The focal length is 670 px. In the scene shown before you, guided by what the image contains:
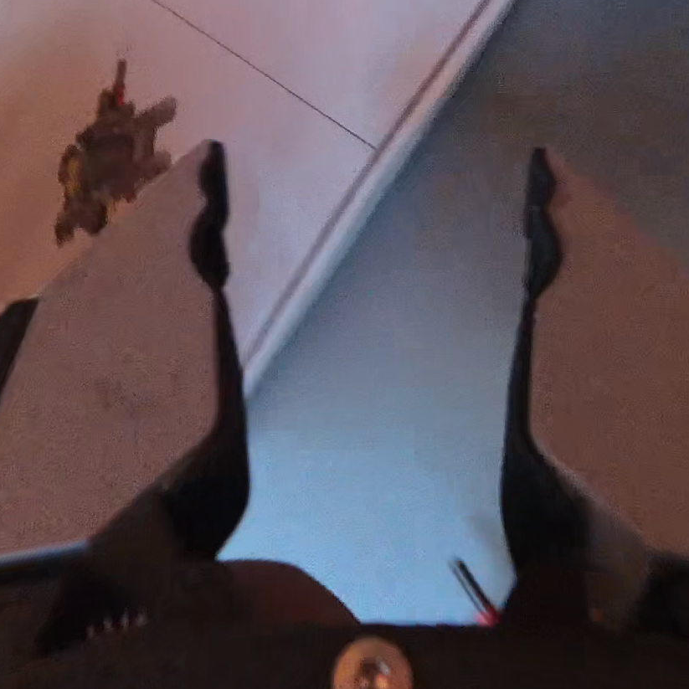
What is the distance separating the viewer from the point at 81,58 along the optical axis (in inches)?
9.47

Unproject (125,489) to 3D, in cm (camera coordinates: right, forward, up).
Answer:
(-2.1, 7.3, -1.3)

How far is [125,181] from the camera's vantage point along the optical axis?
0.240 m

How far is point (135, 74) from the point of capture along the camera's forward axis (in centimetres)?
23.6

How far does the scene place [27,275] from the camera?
0.839 ft

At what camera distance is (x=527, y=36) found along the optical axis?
200 mm

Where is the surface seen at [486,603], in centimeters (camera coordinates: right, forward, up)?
(4.1, 20.5, -6.9)

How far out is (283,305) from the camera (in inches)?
8.89

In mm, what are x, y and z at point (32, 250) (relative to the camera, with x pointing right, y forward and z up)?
(-115, 254, 38)

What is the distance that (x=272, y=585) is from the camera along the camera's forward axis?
237mm

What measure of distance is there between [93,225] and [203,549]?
19.3 cm

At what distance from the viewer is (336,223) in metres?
0.218

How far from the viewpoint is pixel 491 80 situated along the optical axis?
0.205 meters
